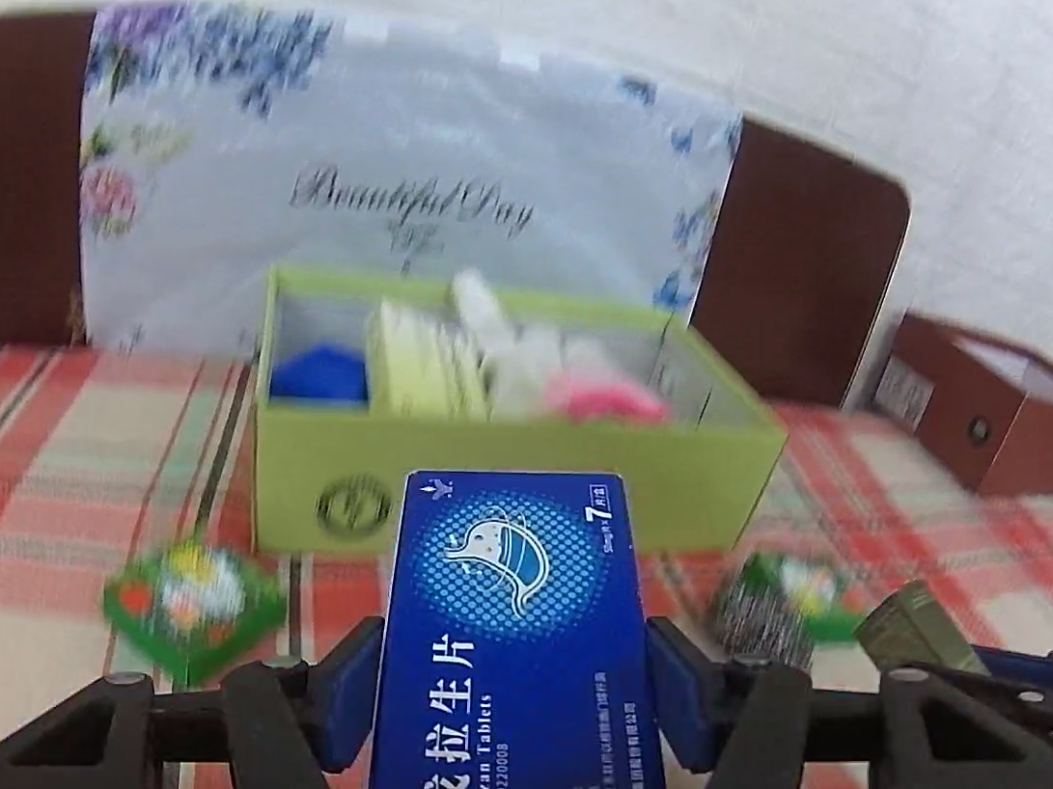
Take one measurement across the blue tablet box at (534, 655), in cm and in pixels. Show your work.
Physical size ≈ 4.9 cm
Endpoints: (381, 661), (646, 652)
Apparent size = sqrt((646 - 381)^2 + (661 - 652)^2) = 265 px
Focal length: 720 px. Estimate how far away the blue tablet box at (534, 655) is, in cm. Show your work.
Distance = focal length * physical size / apparent size = 720 * 4.9 / 265 = 13.3 cm
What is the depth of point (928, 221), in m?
0.603
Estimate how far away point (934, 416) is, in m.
0.605
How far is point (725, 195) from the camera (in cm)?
52.4
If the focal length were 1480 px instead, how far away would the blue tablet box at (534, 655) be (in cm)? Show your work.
Distance = focal length * physical size / apparent size = 1480 * 4.9 / 265 = 27.4 cm
